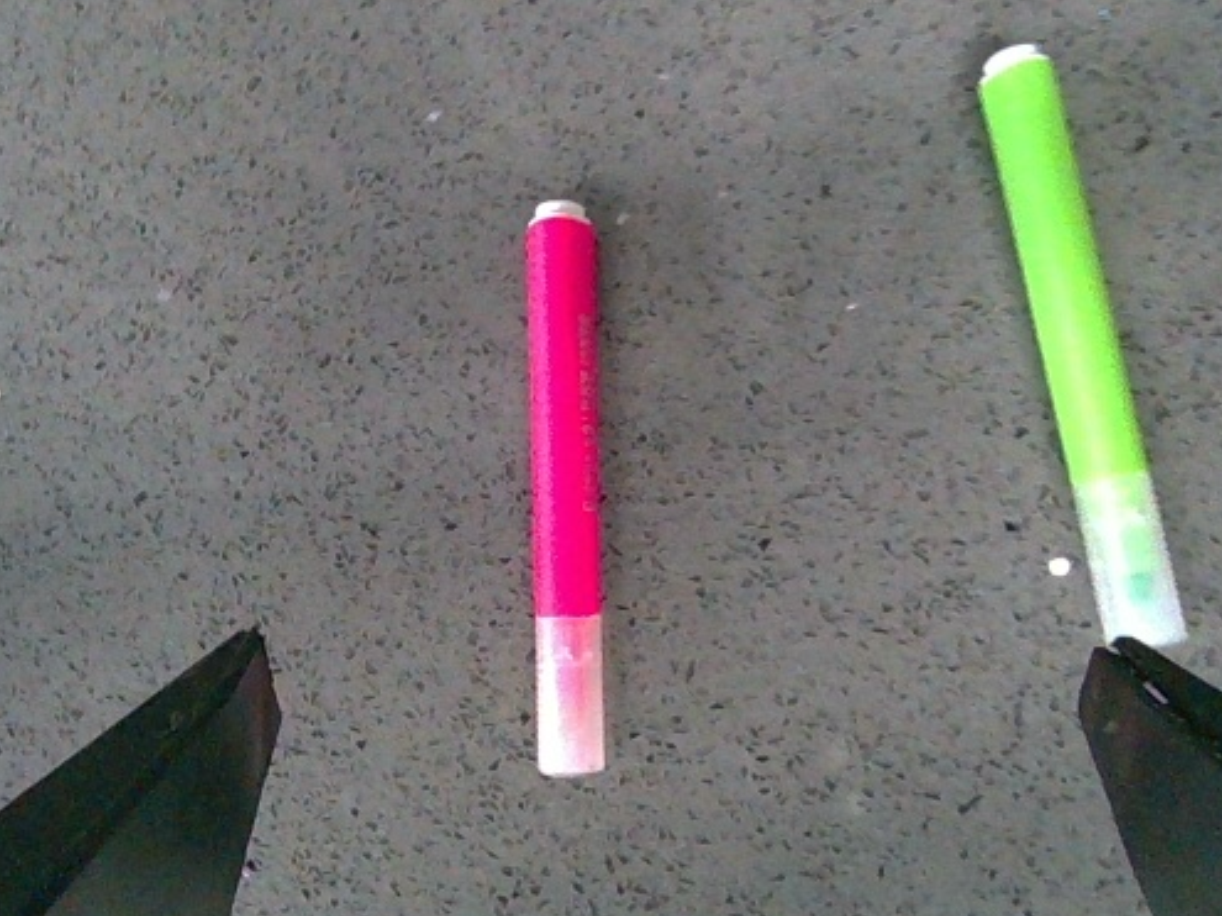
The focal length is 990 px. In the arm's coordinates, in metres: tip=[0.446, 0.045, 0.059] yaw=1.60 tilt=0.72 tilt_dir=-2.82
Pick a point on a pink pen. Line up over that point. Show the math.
Pink pen: pixel (564, 258)
Where the gripper would land: (744, 633)
Gap right in the picture ≈ -0.040 m
Gap up in the picture ≈ 0.085 m
Picture right, in the arm's axes = (cos(yaw), sin(yaw)) = (cos(1.60), sin(1.60)) = (-0.029, 1.000)
Picture up, in the arm's axes = (-sin(yaw), cos(yaw)) = (-1.000, -0.029)
Move = gap right × picture right + gap up × picture up = -0.040 × (-0.029, 1.000) + 0.085 × (-1.000, -0.029) = (-0.084, -0.042) m
Target = tip + move = (0.446, 0.045) + (-0.084, -0.042) = (0.362, 0.003) m
Distance to move = √((-0.084)² + (-0.042)²) = 0.094 m
Lined up before moving (within 0.02 m)? 0.094 ≥ 0.02, so no
